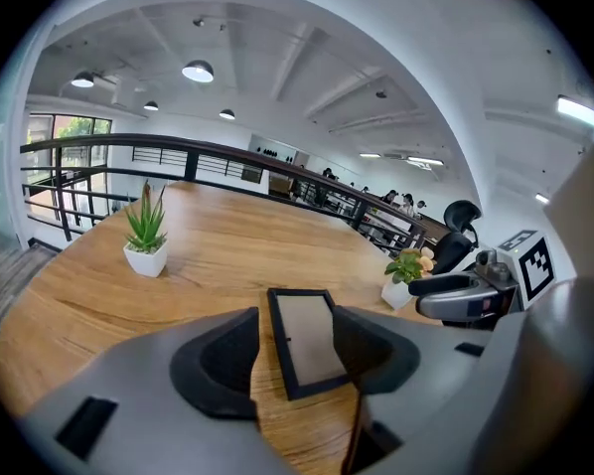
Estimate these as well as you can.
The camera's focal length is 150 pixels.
### checking depth order, pixel [255, 98] or pixel [416, 320] nearer the camera?
Pixel [416, 320]

### Guess how far pixel [300, 360] is from the lens. A rough figure will do.
About 142 mm

### How much farther off is pixel [388, 221] than pixel [389, 297]? A rough figure will do.
About 2215 mm

### What's the z-distance of pixel [222, 322] from the camera? A rough figure will do.
About 69 mm

